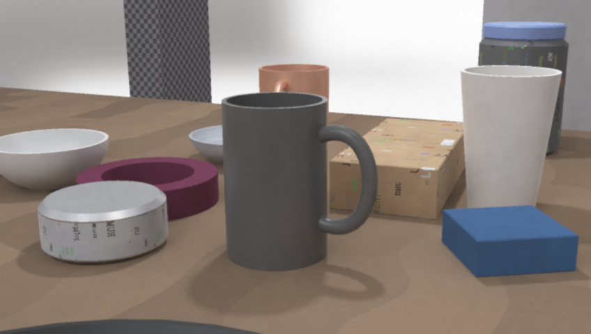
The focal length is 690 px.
Query: So is the can located at (103, 222) further from the camera than 0.9m, would you say? Format: JSON
Result: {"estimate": false}
Query: Do you think the box located at (403, 168) or the mug located at (284, 179) is closer to the camera? Format: JSON
Result: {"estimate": "mug"}
Query: Can you tell if the bowl located at (50, 163) is closer to the camera than the spot at (574, 240)? Format: JSON
Result: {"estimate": false}
Query: Compute the depth of the spot at (29, 224) in camera coordinates. (Unit: metres) Format: JSON
Result: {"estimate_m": 0.521}
Query: How far are the spot at (65, 288) and the can located at (103, 222) from each other in metres? Format: JSON
Result: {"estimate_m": 0.047}
Query: I'd like the distance from the camera to the spot at (489, 124). (Unit: metres) Format: JSON
Result: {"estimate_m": 0.506}
